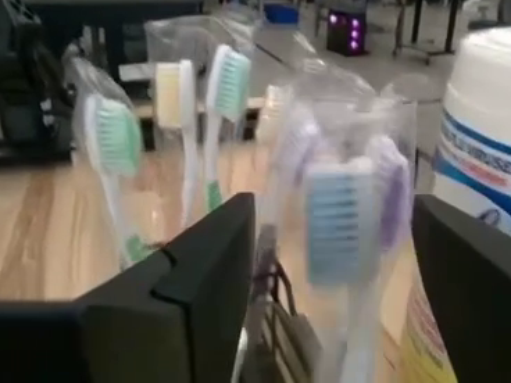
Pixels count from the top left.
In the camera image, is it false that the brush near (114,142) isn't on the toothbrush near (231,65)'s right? no
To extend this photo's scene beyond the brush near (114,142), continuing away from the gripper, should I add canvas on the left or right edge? left
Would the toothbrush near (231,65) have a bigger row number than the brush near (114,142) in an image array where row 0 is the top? no
